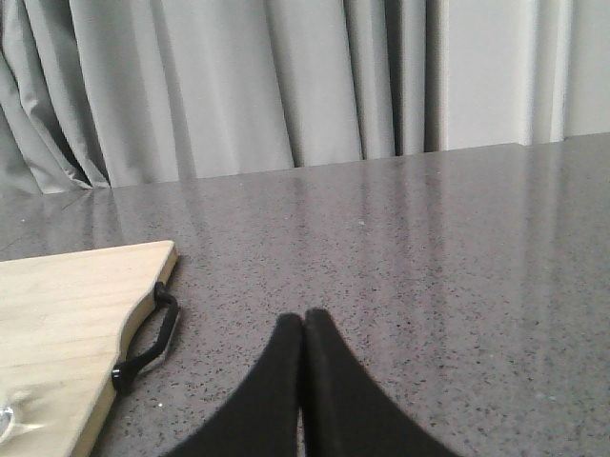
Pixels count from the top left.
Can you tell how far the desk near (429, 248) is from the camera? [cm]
~40.8 centimetres
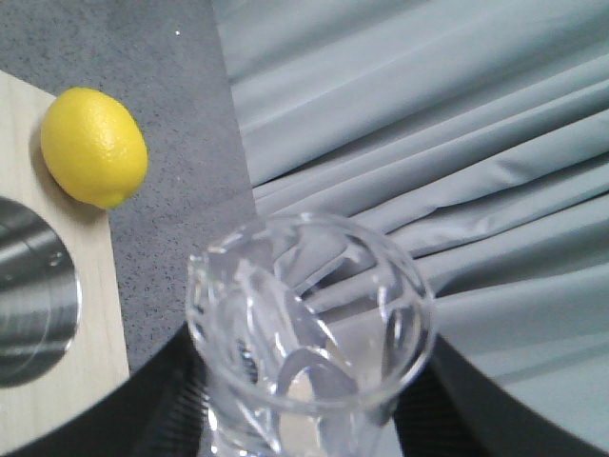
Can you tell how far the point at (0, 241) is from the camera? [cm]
~12.3 centimetres
